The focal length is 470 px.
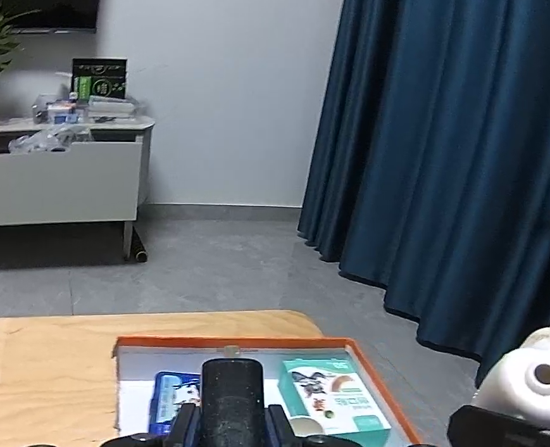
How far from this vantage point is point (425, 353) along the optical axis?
128.9 centimetres

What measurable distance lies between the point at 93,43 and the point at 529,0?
1.385m

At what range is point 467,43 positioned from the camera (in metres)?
1.213

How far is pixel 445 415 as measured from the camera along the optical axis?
1.030 metres

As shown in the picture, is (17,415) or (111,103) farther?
(111,103)

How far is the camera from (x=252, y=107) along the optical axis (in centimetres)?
182.7

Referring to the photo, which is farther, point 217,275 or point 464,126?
point 217,275

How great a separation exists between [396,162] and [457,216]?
343mm

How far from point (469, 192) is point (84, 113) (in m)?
1.149

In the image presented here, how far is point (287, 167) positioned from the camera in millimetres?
1985

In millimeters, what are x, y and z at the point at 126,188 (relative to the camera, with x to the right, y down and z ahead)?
(-420, -109, 1302)

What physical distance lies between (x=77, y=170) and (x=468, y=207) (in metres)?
1.067

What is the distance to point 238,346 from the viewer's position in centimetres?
42.0

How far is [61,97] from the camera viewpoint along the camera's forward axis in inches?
60.83

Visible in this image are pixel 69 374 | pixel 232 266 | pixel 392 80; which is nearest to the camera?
pixel 69 374

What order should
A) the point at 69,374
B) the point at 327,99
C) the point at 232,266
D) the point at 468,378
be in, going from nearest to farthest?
the point at 69,374, the point at 468,378, the point at 232,266, the point at 327,99

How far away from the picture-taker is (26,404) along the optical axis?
1.129 feet

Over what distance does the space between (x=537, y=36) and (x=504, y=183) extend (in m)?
0.406

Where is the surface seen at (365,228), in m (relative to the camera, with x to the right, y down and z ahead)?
(0.313, 0.011, 1.620)

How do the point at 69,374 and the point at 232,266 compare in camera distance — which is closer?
the point at 69,374

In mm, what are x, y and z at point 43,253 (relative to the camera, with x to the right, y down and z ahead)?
(-767, 79, 1437)

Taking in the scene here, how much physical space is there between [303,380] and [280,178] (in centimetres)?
162.9

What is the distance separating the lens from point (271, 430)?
0.117 meters
